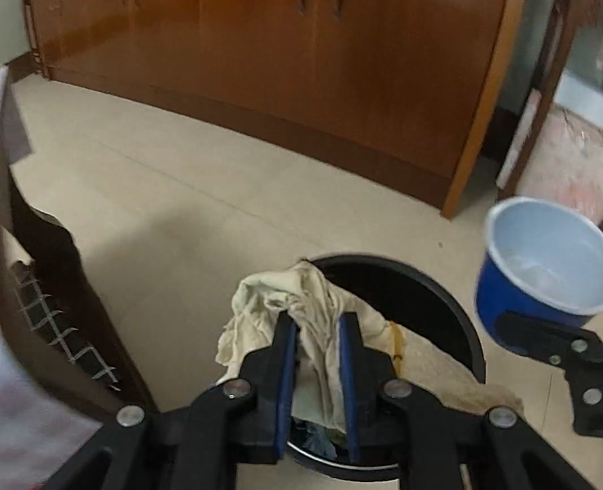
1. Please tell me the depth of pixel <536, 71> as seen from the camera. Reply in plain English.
Pixel <536, 71> is at a depth of 680 millimeters.
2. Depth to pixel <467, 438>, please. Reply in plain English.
Along the camera's viewing axis, pixel <467, 438> is 62 millimeters out.
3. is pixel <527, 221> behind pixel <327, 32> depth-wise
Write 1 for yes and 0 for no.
0
